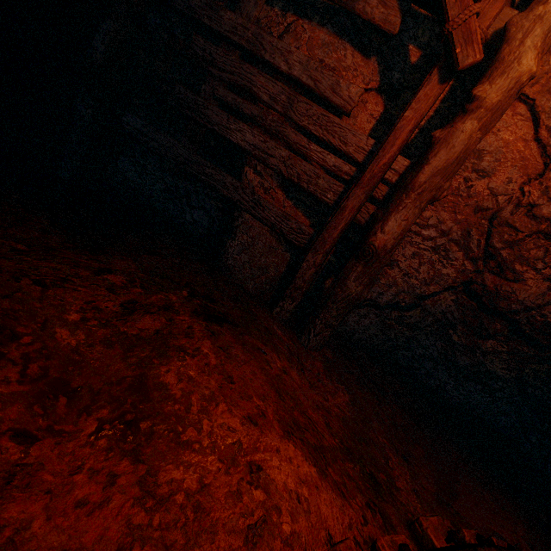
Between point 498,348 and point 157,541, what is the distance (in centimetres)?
396

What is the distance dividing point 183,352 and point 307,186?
2.03 m

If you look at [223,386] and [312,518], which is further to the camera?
[223,386]

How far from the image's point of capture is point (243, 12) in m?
2.72

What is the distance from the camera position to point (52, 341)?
142cm

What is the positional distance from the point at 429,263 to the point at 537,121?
1.65m

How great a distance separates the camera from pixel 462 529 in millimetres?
1796

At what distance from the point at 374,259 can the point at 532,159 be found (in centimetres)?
192

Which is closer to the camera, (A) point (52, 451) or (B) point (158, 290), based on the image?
(A) point (52, 451)

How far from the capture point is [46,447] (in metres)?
1.08

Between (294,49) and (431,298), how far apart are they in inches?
125

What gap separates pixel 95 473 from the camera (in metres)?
1.06

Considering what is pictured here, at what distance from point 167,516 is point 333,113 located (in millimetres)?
3368

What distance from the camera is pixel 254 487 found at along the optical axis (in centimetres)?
123

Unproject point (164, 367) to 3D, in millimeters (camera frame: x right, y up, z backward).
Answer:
(-640, -527, -1582)

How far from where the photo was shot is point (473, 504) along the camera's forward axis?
222 centimetres

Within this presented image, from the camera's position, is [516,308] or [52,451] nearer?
[52,451]

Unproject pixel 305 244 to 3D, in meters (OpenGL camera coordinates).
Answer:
(0.32, 0.34, -2.99)

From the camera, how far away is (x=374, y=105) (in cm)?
291

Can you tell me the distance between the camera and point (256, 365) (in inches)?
77.9

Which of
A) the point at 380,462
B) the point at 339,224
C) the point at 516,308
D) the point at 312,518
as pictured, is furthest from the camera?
the point at 516,308

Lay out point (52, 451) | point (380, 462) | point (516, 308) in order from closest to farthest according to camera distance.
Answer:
1. point (52, 451)
2. point (380, 462)
3. point (516, 308)

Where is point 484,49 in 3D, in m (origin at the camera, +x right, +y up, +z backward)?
(1.92, 2.08, -2.54)
